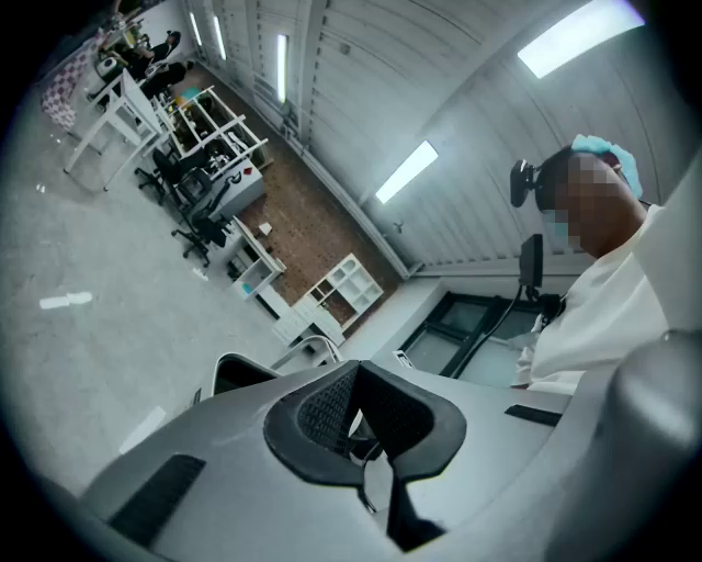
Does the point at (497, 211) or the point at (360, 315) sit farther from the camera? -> Comparing the point at (360, 315) and the point at (497, 211), the more distant object is the point at (360, 315).
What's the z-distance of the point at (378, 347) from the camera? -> From the viewpoint of this photo, the point at (378, 347) is 2.36 m away.
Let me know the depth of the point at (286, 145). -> From the look of it, the point at (286, 145) is 2.98 m from the camera.
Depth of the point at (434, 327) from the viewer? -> In this image, the depth of the point at (434, 327) is roughly 2.23 m.
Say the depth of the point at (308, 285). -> The point at (308, 285) lies at roughly 3.17 m from the camera.
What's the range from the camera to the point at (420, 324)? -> In camera coordinates, the point at (420, 324) has a depth of 2.47 m.
